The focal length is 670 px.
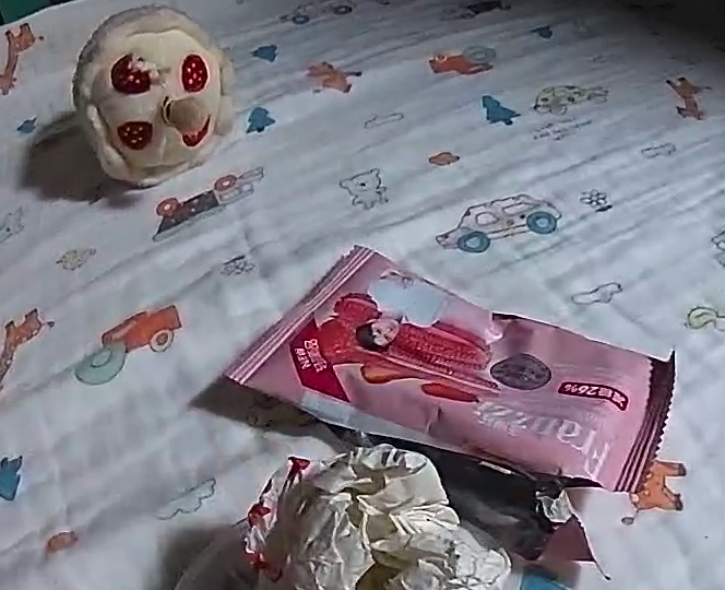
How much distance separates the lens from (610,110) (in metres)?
0.344

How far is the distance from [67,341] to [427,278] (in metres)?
0.151

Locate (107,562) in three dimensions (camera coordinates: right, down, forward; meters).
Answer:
(-0.084, 0.079, 0.191)

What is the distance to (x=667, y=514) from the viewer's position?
18.0 centimetres

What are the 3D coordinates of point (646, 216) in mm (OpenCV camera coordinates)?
(123, -38, 278)

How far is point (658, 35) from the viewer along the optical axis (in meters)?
0.419

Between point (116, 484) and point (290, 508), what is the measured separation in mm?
98

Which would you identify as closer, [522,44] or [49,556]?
[49,556]

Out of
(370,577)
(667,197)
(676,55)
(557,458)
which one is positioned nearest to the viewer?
(370,577)

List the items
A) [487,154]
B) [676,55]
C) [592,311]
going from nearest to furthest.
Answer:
[592,311] < [487,154] < [676,55]

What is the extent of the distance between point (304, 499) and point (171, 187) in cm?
22.9

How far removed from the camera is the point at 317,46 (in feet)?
1.407

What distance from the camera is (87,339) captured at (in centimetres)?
26.3

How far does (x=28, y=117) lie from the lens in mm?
417

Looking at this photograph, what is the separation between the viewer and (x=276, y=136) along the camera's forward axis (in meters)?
0.350

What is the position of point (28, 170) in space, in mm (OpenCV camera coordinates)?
(-203, -83, 371)

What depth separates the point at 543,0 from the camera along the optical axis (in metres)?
0.467

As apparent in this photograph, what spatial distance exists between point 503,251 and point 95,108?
0.200 metres

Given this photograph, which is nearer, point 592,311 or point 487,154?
point 592,311

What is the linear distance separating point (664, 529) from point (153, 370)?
18.6cm

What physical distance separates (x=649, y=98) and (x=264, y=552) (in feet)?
1.076

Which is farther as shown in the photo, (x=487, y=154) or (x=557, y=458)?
(x=487, y=154)

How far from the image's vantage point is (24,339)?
269 millimetres
